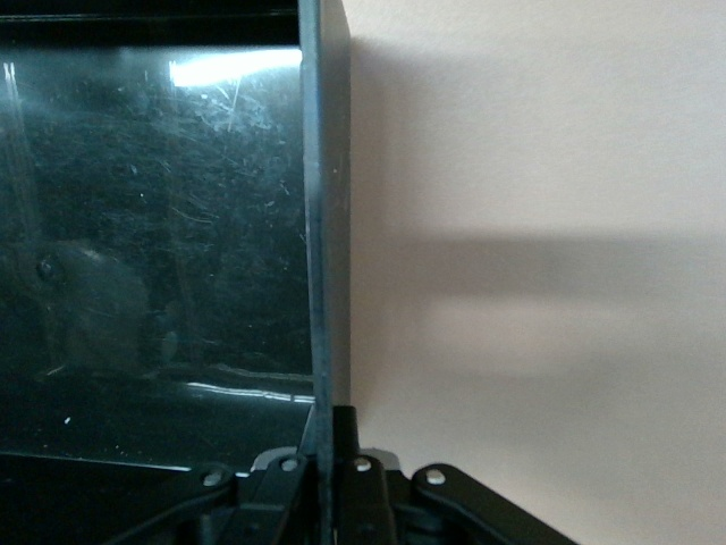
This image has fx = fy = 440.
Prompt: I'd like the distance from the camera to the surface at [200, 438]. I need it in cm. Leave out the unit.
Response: 22.9

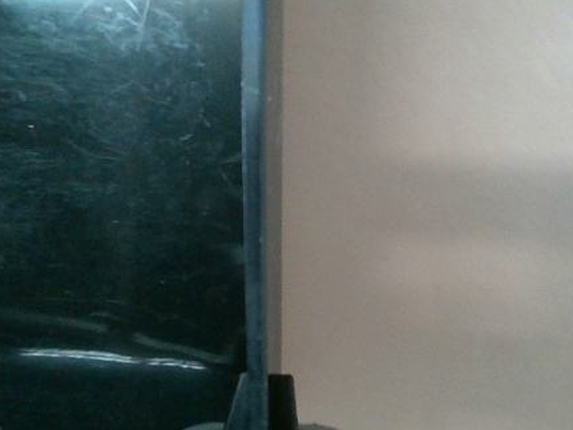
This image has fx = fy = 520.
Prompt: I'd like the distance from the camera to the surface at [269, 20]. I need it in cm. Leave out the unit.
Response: 9.3

